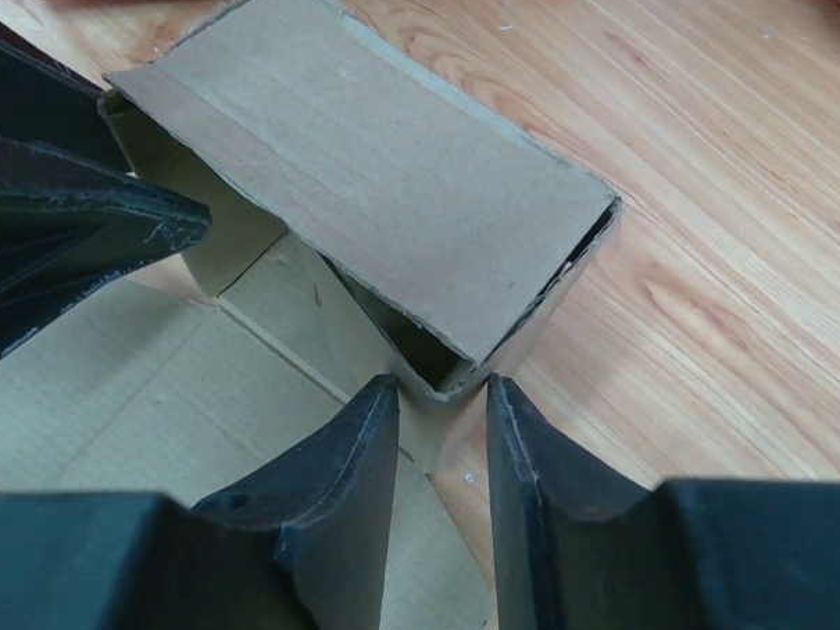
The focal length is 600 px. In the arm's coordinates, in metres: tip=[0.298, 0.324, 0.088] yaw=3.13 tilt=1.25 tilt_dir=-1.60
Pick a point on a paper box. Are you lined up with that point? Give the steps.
Paper box: at (283, 118)
Going straight down, the gripper lands at: (416, 394)
Offset right in the image: about -0.031 m
Offset up in the image: about 0.054 m
Image right, in the arm's axes = (cos(yaw), sin(yaw)) = (cos(3.13), sin(3.13)) = (-1.000, 0.012)
Image up, in the arm's axes = (-sin(yaw), cos(yaw)) = (-0.012, -1.000)
Move = offset right * image right + offset up * image up = -0.031 * (-1.000, 0.012) + 0.054 * (-0.012, -1.000) = (0.030, -0.054) m
Target = tip + move = (0.298, 0.324) + (0.030, -0.054) = (0.328, 0.270) m
Distance to move = sqrt(0.030^2 + (-0.054)^2) = 0.062 m
Lined up (within 0.02 m)? 0.062 >= 0.02, so no
